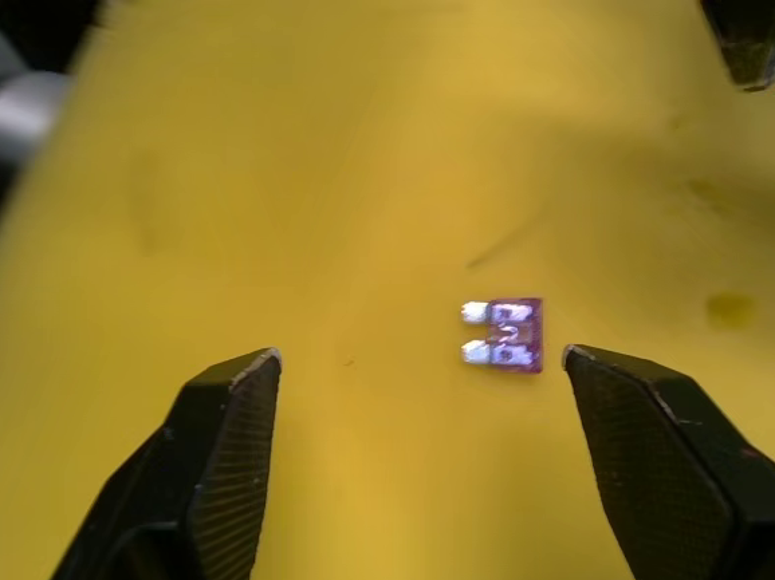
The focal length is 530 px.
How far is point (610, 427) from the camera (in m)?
0.09
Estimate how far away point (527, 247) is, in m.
0.14
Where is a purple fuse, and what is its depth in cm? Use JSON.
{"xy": [510, 335], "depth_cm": 12.6}
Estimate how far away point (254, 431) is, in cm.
8.3
